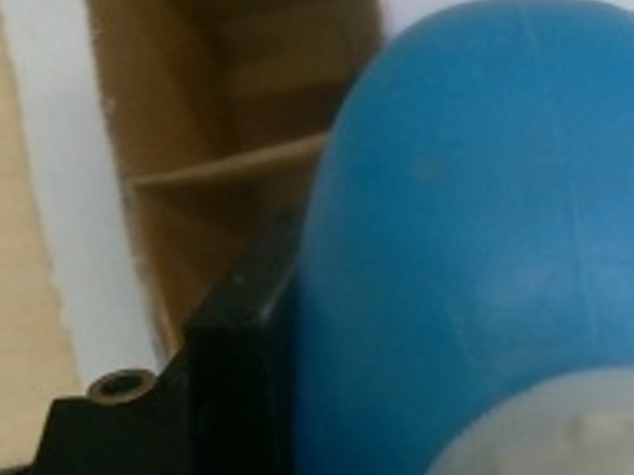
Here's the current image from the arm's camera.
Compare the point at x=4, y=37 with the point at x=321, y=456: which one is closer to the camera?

point at x=321, y=456

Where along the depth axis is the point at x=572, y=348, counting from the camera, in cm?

6.6

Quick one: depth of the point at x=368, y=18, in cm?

40.6

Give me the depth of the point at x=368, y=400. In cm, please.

7.4

